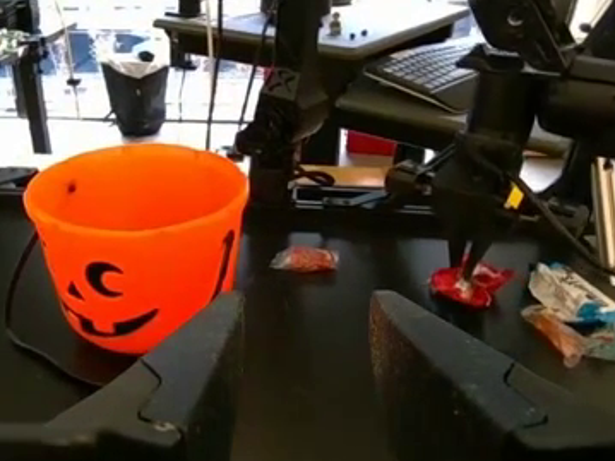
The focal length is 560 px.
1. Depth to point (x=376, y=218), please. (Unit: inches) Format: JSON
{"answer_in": 27.1}
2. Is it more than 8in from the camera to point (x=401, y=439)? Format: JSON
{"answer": false}
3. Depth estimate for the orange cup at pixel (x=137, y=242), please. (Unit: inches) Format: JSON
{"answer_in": 14.5}
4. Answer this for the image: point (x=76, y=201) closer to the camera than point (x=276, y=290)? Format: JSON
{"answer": true}
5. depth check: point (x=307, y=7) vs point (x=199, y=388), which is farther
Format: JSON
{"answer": "point (x=307, y=7)"}
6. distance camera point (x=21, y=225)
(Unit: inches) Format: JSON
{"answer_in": 24.3}
